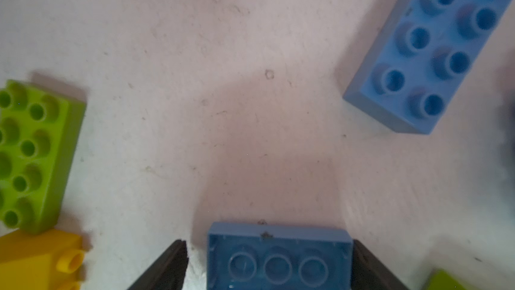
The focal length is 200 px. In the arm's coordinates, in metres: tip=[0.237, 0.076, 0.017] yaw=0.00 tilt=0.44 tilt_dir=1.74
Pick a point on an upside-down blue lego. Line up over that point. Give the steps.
Upside-down blue lego: pixel (279, 267)
Where the gripper would land: (261, 250)
Gap right in the image ≈ 0.009 m
Gap up in the image ≈ -0.007 m
Image right, in the arm's axes = (cos(yaw), sin(yaw)) = (cos(0.00), sin(0.00)) = (1.000, 0.000)
Image up, in the arm's axes = (-sin(yaw), cos(yaw)) = (0.000, 1.000)
Move = gap right × image right + gap up × image up = 0.009 × (1.000, 0.000) + (-0.007) × (0.000, 1.000) = (0.009, -0.007) m
New position = tip + move = (0.237, 0.076) + (0.009, -0.007) = (0.246, 0.069) m
Distance to move = √(0.009² + (-0.007)²) = 0.011 m
Lined up already (within 0.02 m)? 0.011 < 0.02, so yes
